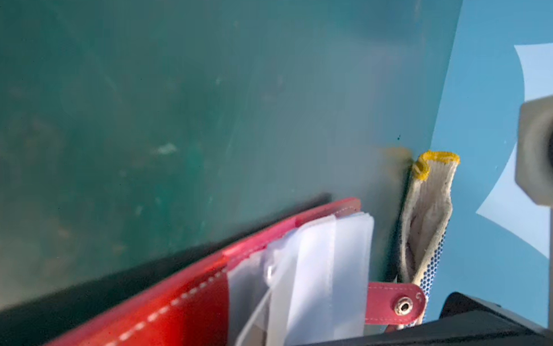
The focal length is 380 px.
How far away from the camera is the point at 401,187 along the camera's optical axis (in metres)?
0.343

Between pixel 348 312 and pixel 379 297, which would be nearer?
pixel 348 312

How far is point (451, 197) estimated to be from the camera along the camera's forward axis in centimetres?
54.7

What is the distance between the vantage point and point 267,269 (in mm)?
96

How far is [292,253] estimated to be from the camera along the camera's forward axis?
4.32 inches

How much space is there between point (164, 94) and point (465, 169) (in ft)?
1.814

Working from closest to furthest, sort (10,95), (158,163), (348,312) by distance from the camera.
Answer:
(10,95), (158,163), (348,312)

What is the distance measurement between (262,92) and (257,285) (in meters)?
0.044

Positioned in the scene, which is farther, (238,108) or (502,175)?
(502,175)

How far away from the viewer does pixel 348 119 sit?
154 mm

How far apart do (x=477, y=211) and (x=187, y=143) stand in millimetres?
555

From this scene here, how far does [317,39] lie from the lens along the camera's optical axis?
0.110 m

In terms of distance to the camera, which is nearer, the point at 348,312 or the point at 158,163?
the point at 158,163

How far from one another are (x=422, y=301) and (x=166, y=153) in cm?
17.3

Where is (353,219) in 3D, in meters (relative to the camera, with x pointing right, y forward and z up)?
(0.028, 0.150, -0.018)

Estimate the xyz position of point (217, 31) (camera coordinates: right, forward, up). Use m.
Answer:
(-0.011, 0.068, 0.022)

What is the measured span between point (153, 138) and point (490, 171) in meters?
0.563

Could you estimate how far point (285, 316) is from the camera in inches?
4.51

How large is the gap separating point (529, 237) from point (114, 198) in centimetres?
59.0

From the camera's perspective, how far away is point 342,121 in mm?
146

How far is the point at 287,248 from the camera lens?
10.4 centimetres

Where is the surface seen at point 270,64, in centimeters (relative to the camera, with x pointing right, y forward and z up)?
(-0.2, 8.8, 2.2)

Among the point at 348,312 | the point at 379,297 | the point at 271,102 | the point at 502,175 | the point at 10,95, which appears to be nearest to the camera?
the point at 10,95
